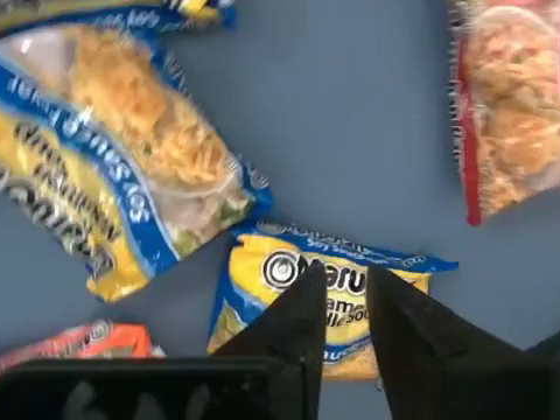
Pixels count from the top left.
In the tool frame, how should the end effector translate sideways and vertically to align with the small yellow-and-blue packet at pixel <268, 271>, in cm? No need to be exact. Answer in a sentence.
To line the gripper up with the small yellow-and-blue packet at pixel <268, 271> in its own frame, it should move 3 centimeters left and 4 centimeters down.
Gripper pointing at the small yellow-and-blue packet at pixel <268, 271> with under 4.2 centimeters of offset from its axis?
no
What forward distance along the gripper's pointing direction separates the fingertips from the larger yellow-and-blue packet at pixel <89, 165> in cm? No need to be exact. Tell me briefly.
Estimated 6 centimeters.
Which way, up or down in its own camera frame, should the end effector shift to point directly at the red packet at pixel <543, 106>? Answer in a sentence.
The answer is up.
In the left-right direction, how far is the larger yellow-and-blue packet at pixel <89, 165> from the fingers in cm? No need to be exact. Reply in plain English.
Roughly 10 centimeters left for the larger yellow-and-blue packet at pixel <89, 165>.
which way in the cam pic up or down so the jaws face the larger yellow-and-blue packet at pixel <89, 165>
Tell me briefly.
Needs to go up.
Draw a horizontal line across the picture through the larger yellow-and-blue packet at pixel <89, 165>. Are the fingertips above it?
No.
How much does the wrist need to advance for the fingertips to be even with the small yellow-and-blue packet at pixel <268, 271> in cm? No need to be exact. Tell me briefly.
Around 8 centimeters forward.
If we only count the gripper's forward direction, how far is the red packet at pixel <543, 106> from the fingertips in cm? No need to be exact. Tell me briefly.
Something like 8 centimeters.
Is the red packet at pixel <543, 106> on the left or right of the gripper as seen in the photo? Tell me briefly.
Hmm, right.
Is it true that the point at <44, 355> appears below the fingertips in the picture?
Yes.
